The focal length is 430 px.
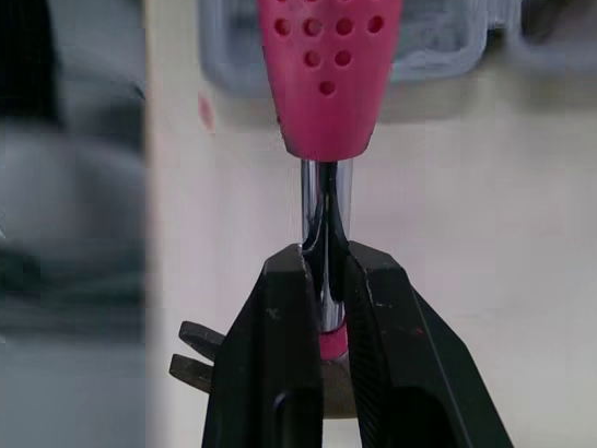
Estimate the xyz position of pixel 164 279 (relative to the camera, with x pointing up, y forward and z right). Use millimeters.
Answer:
(-27, 208, -66)

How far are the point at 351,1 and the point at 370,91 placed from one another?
15mm

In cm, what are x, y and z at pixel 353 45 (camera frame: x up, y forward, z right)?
(2.9, 6.9, 0.9)

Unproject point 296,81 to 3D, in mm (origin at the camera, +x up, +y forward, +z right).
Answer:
(25, 73, 0)

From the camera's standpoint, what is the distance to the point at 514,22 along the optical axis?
0.537 ft

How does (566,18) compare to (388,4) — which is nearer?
(388,4)

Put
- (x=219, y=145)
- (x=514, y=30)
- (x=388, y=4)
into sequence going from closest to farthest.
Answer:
1. (x=388, y=4)
2. (x=514, y=30)
3. (x=219, y=145)

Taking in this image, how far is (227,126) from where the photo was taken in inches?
7.80

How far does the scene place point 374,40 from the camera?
0.070 meters

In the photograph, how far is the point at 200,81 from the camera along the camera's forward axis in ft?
0.657

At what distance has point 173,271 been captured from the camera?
0.680 feet

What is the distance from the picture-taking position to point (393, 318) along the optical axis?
0.066 metres

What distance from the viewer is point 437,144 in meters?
0.182

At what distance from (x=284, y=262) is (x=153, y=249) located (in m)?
0.143

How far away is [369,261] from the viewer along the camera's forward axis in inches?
3.23

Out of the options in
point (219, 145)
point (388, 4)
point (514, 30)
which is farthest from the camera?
point (219, 145)

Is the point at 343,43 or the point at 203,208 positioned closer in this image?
the point at 343,43

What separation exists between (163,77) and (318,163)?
0.149 meters

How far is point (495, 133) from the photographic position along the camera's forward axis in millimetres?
178

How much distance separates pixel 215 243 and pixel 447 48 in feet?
0.427

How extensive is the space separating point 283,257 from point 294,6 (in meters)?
0.045
